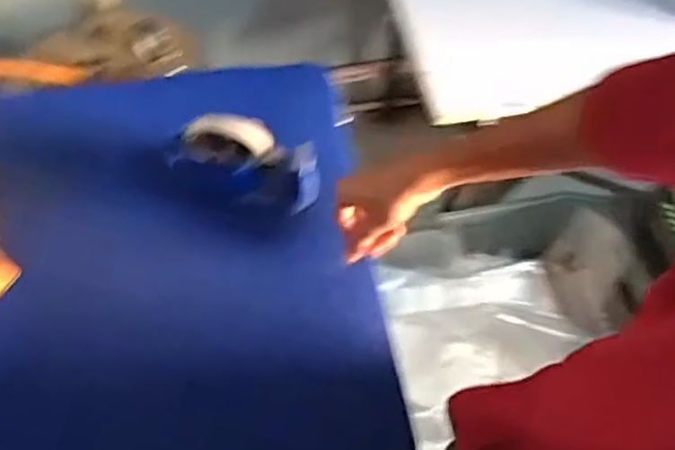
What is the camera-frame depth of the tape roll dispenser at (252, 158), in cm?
65.9
